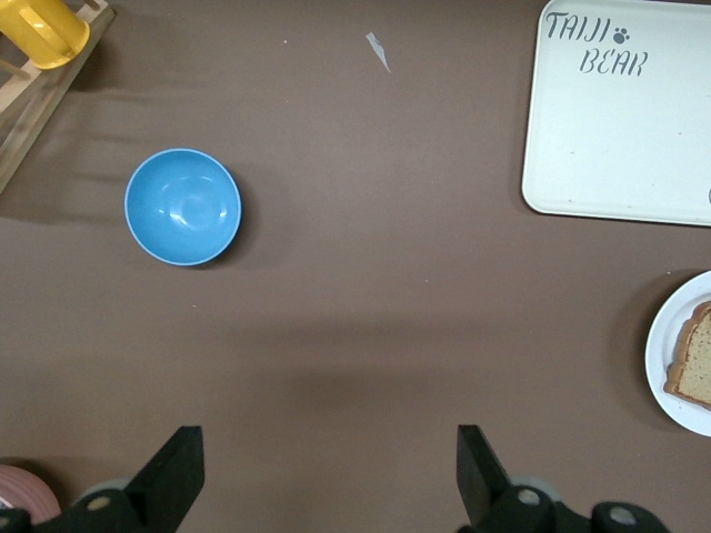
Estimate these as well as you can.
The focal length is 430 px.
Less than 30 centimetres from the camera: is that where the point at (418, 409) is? No
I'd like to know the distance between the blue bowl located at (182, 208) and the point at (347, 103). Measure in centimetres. It comes to 24.3 centimetres.
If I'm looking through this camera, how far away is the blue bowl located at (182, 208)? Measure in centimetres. It's 53.7 centimetres away.
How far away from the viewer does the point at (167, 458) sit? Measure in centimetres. Around 12.6 centimetres.
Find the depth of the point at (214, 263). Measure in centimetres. Roughly 55.3 centimetres.
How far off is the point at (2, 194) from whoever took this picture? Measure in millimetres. Somewhere near 543 millimetres.
